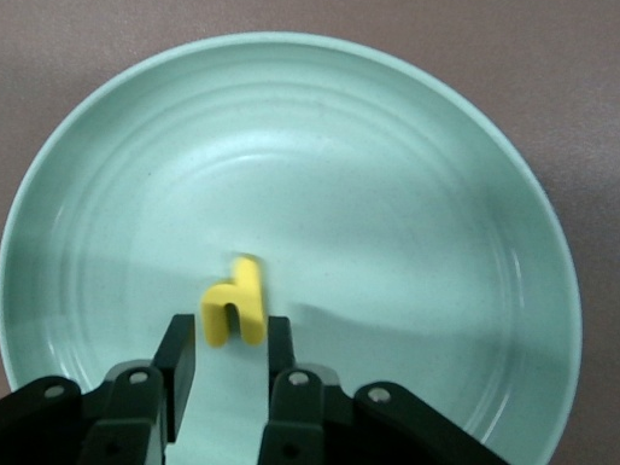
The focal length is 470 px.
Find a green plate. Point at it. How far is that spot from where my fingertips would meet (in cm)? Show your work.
Where the fingertips would meet: pixel (228, 357), depth ≈ 16.4 cm
Green plate: pixel (401, 226), depth ≈ 17.1 cm
Ahead = object depth − fingertip depth = 17.1 − 16.4 = 0.7 cm
Right of the fingertips ≈ 6.3 cm
Down from the fingertips ≈ -4.5 cm
Straight-line distance = √(ahead² + right² + down²) = √(0.7² + 6.3² + (-4.5)²) = 7.8 cm
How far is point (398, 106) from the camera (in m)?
0.157
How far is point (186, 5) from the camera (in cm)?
17.7
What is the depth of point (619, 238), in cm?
16.6
